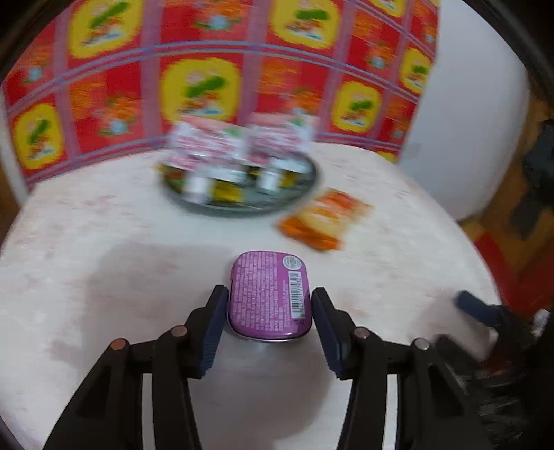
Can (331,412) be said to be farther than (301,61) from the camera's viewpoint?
No

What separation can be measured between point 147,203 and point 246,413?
0.632 feet

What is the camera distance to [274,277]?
0.407 ft

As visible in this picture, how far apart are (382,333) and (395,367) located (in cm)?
7.0

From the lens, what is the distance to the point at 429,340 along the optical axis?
0.390 ft

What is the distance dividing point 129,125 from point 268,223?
261 millimetres

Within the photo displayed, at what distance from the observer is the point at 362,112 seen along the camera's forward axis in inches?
13.62

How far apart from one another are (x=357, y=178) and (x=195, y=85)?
0.26m

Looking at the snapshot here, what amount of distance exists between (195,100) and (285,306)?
29.6 centimetres

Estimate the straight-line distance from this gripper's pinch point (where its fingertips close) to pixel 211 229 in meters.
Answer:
0.07

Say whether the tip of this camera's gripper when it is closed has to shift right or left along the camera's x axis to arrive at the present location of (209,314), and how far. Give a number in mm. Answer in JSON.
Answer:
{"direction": "left", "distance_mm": 27}

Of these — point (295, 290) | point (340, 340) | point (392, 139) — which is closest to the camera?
point (340, 340)

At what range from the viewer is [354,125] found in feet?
1.21

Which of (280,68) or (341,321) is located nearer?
(341,321)

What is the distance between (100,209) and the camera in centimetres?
16.8

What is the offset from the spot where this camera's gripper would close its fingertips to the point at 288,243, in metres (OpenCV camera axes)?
(0.017, -0.028, 0.040)

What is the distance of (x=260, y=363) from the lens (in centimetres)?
10.5

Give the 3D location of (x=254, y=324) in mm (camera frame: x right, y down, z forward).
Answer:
(-7, 45, 103)

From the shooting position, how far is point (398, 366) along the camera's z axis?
6.1 centimetres

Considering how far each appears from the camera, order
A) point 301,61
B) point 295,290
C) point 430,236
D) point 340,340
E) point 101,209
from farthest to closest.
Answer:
point 301,61 > point 430,236 > point 101,209 > point 295,290 > point 340,340

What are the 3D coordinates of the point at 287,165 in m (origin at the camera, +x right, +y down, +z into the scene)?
(0.019, -0.069, 0.201)

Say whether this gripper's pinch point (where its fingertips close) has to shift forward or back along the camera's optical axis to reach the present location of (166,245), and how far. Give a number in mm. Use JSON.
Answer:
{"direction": "forward", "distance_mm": 22}

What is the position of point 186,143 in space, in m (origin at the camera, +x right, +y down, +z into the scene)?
(-0.070, -0.079, 0.160)

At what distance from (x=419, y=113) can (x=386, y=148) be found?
154 millimetres

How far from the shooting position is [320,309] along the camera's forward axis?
0.10 m

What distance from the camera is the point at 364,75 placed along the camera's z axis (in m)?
0.28
